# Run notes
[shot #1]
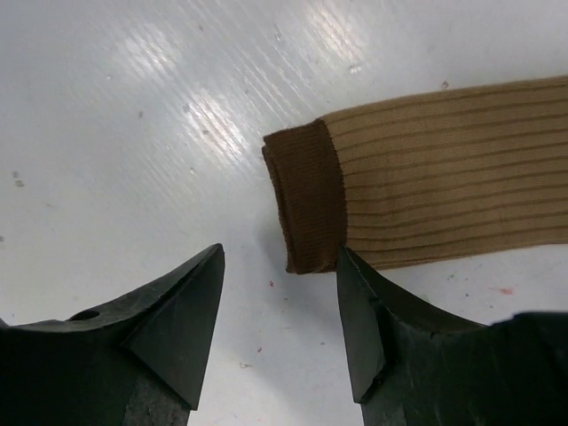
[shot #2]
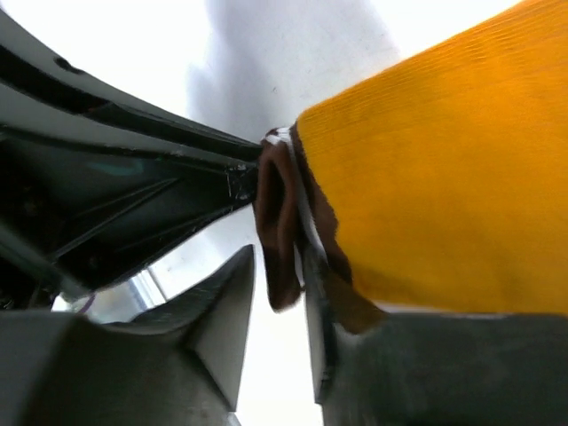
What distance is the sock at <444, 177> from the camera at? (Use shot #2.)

9.9 cm

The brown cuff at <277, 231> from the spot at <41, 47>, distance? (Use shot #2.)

10.8 cm

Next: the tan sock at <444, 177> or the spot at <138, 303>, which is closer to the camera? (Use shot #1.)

the spot at <138, 303>

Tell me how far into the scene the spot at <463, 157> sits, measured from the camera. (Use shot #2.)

9.4 cm

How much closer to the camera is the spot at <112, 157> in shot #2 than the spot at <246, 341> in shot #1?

8.6 cm

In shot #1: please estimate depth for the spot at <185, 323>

9.8 cm

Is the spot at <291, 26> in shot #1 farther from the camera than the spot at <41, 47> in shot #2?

yes

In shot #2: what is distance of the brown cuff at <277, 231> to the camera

14.0 cm

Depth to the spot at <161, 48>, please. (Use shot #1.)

15.8 cm

